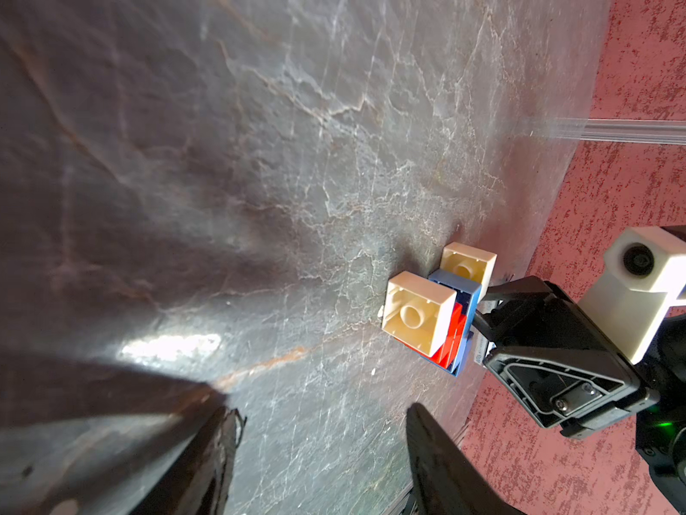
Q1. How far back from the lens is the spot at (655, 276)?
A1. I'd say 19.5 cm.

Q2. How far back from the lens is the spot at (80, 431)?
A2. I'd say 6.4 cm.

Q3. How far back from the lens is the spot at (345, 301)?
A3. I'd say 13.8 cm.

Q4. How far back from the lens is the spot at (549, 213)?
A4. I'd say 74.0 cm.

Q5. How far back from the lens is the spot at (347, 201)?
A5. I'd say 11.7 cm.

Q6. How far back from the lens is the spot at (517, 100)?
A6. I'd say 25.2 cm.

